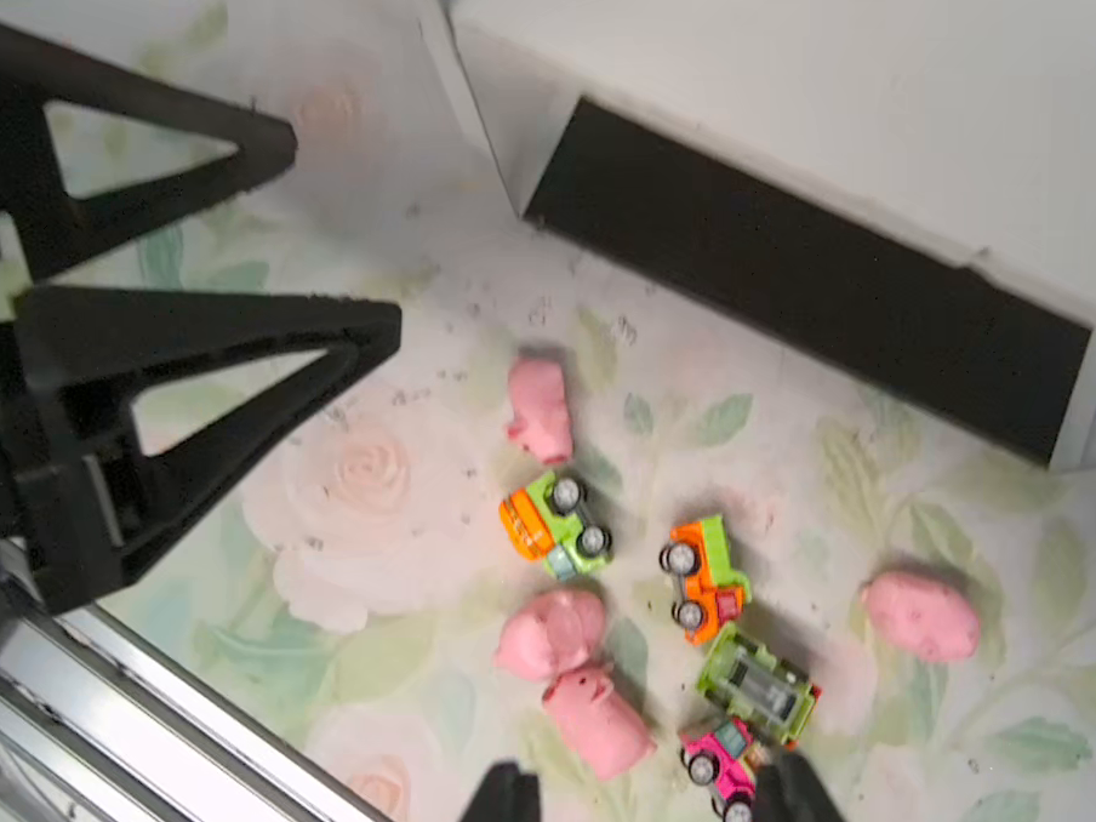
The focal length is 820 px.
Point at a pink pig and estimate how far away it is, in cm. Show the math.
Position in the image: (537, 381)
Edge pixels: (539, 358), (539, 462)
Apparent size = 462 - 358 = 104 px
True size: about 4.7 cm
Distance = focal length * true size / apparent size = 820 * 4.7 / 104 = 37.1 cm
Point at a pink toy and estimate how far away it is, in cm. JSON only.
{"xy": [603, 730], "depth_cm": 34.7}
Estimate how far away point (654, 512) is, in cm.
39.4
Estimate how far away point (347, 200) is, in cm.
42.7
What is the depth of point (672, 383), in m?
0.41
